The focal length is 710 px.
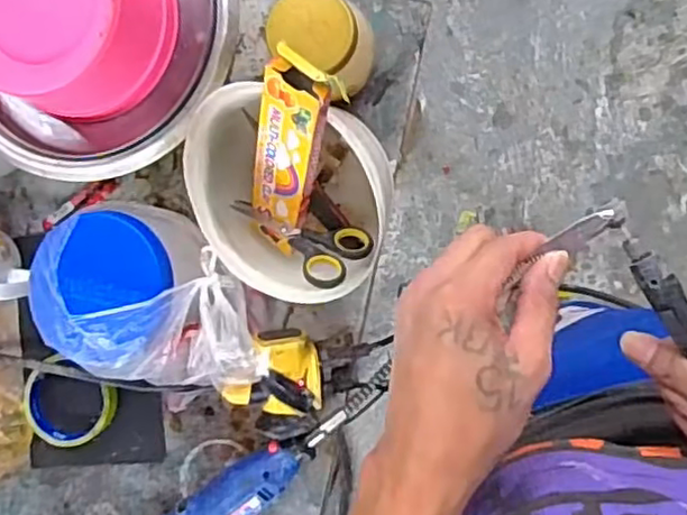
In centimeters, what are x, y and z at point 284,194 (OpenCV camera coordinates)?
(-4.9, -5.4, 58.1)

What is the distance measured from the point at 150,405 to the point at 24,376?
0.429ft

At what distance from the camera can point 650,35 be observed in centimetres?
129.1

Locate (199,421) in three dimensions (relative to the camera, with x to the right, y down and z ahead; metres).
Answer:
(-0.138, 0.151, 0.704)

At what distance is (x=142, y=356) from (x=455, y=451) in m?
0.309

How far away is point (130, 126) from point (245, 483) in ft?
1.064

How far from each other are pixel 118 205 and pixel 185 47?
0.462 feet

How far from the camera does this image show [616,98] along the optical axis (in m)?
1.313

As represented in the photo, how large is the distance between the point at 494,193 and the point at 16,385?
0.913 meters

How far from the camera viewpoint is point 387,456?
36.3cm

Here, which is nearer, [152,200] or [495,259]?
[495,259]

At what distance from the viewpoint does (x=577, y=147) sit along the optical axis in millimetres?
1333

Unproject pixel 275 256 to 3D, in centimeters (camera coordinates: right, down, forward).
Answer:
(-5.9, -0.4, 62.5)

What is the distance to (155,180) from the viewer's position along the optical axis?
0.691 metres

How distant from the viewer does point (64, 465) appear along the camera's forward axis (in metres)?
0.727

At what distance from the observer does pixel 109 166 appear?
57.0 centimetres

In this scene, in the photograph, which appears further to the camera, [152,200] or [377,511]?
[152,200]

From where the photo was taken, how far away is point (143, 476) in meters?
0.719

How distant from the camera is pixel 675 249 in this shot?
1.314 m

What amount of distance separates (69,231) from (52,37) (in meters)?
0.152
